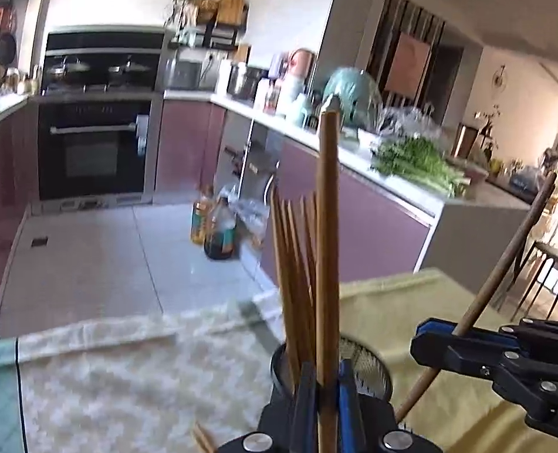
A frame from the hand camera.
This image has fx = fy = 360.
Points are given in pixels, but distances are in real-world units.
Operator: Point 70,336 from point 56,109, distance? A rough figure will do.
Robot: About 212 cm, straight-line.
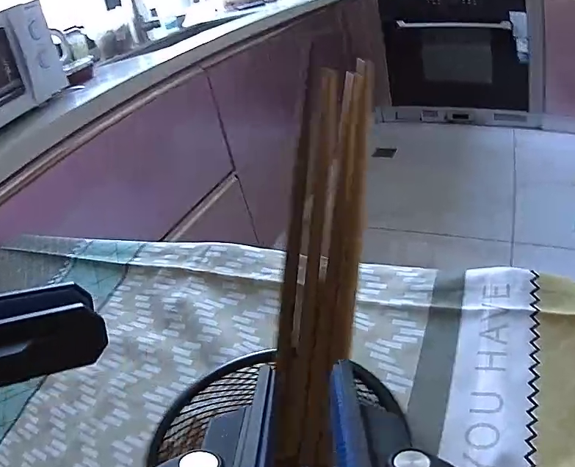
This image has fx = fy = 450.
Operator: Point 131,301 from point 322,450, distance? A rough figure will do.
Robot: About 27 cm, straight-line.
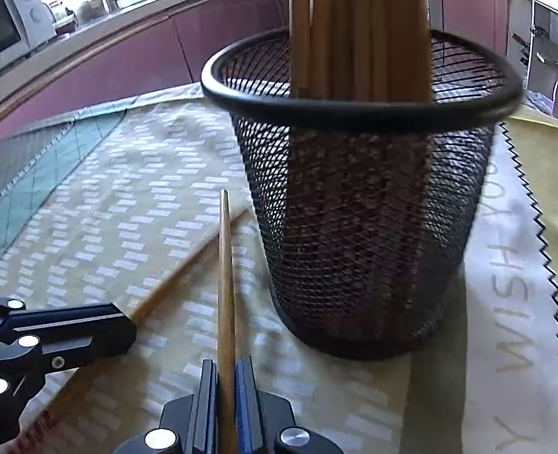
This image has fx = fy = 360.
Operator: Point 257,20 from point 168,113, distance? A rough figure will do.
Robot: About 158 cm, straight-line.
